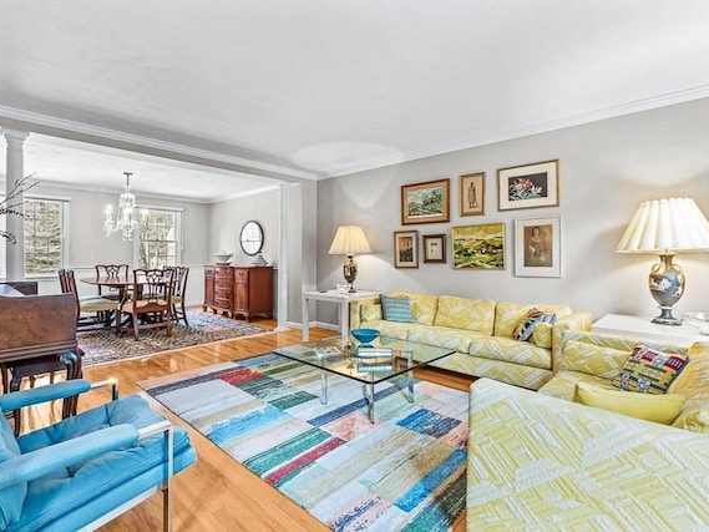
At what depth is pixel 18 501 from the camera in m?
1.11

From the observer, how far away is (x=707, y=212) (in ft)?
9.98

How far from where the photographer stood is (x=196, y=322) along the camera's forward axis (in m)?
6.35

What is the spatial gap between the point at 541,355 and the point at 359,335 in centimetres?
147

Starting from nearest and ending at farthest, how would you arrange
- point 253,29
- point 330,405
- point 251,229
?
point 253,29 < point 330,405 < point 251,229

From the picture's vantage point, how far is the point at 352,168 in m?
5.40

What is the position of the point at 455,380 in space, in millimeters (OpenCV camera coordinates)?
(933, 1068, 3542)

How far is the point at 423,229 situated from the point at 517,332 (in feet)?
5.86

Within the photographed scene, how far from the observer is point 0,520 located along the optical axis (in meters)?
1.07

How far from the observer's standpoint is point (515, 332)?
11.4ft

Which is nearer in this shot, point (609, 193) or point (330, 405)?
point (330, 405)

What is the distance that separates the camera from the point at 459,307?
4051 mm

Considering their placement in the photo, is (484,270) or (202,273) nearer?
(484,270)

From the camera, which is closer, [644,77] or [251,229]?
[644,77]

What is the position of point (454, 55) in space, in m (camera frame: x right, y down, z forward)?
(0.64, -1.37, 2.46)

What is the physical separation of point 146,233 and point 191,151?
13.3 feet

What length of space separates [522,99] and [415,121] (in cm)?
94

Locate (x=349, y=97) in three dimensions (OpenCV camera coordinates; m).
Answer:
(-0.05, -1.37, 3.07)

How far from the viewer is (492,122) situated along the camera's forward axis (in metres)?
3.75

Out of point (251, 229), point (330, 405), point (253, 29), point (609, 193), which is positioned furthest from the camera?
point (251, 229)

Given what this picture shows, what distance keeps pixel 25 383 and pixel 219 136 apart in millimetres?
3001

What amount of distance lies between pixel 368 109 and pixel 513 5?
1516 mm

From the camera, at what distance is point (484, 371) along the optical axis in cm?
335
